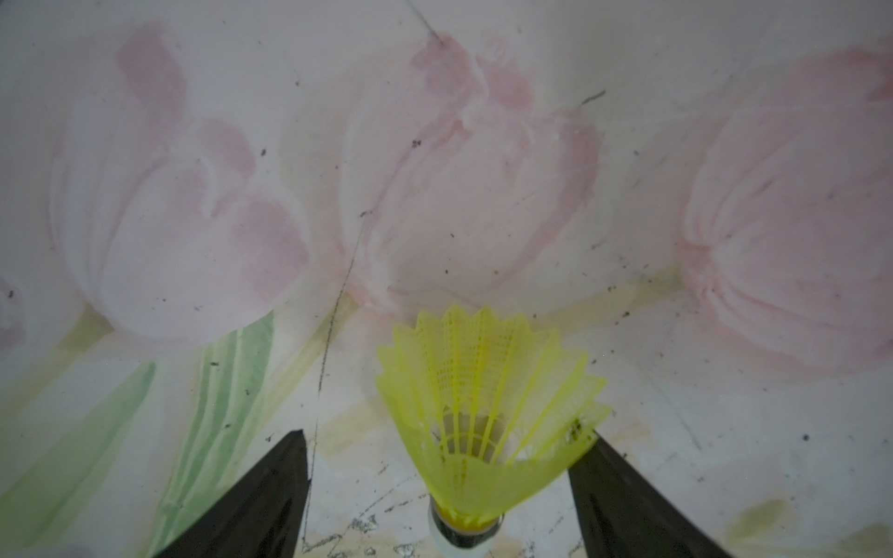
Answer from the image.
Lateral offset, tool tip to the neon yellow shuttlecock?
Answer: right by 2.3 cm
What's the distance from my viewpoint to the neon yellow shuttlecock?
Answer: 12.4 cm
